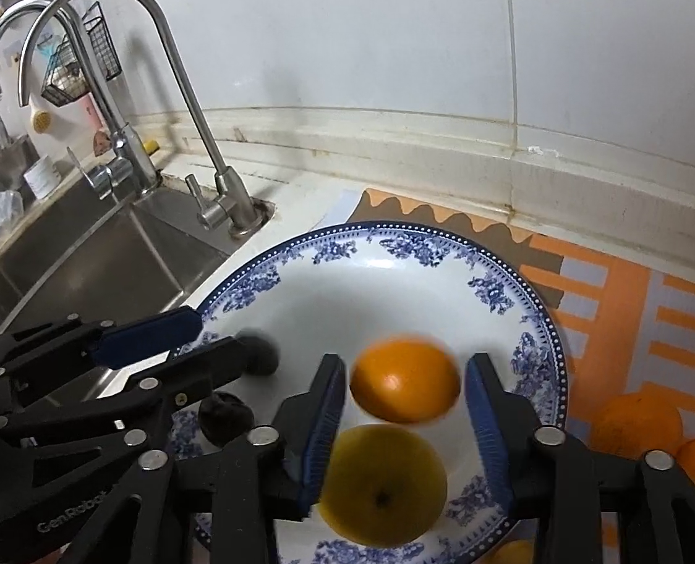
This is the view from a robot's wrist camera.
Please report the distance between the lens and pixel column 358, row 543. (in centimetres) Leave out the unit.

10.9

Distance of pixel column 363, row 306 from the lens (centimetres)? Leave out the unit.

21.8

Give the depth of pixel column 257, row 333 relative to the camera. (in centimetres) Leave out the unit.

22.4

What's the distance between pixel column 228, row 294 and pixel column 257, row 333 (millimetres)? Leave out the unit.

38

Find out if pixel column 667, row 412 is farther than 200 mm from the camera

no

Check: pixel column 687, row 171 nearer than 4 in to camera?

no

